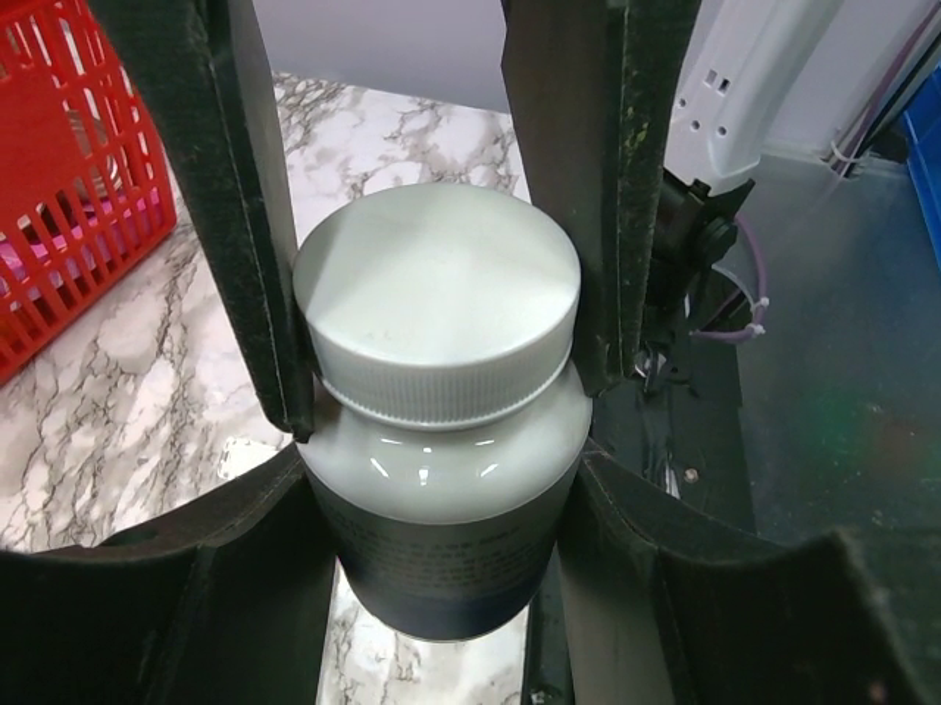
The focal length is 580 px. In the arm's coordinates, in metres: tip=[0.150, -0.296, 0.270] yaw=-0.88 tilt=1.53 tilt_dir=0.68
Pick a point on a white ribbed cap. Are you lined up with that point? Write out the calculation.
White ribbed cap: pixel (435, 290)
Going straight down, the gripper lands at: (449, 431)
Offset right in the picture ≈ -0.006 m
Offset up in the picture ≈ -0.023 m, after correcting for the viewing angle (in raw pixels, the point is above the landing spot)
Picture right, in the arm's axes = (cos(yaw), sin(yaw)) = (cos(-0.88), sin(-0.88)) = (0.637, -0.771)
Picture up, in the arm's axes = (-sin(yaw), cos(yaw)) = (0.771, 0.637)
Move = offset right × picture right + offset up × picture up = -0.006 × (0.637, -0.771) + (-0.023) × (0.771, 0.637) = (-0.022, -0.010) m
Target = tip + move = (0.150, -0.296) + (-0.022, -0.010) = (0.128, -0.306) m
Length of the move = √((-0.022)² + (-0.010)²) = 0.024 m
Lined up (within 0.02 m)? 0.024 ≥ 0.02, so no
